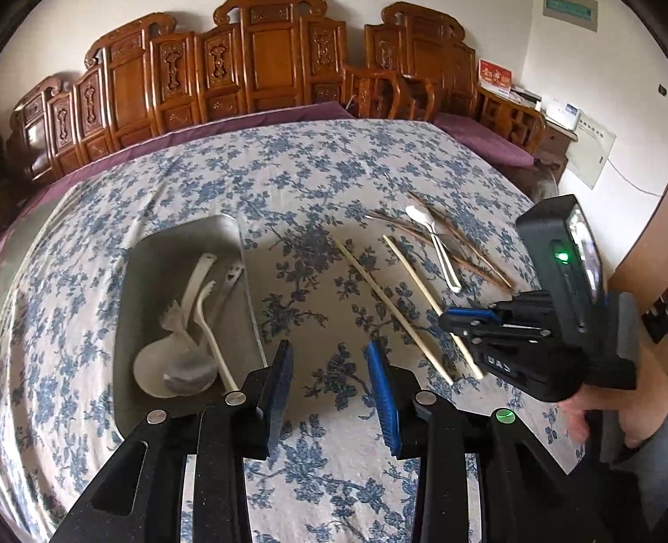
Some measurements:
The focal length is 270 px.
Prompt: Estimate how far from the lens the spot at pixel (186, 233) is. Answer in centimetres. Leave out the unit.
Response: 25.1

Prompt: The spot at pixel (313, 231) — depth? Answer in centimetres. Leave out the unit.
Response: 32.2

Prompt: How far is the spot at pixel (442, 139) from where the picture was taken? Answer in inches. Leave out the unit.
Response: 23.4

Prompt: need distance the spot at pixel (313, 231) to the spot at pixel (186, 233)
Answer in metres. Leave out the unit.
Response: 0.149

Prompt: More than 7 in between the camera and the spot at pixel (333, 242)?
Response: Yes

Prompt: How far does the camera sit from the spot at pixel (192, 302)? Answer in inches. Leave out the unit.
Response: 8.6

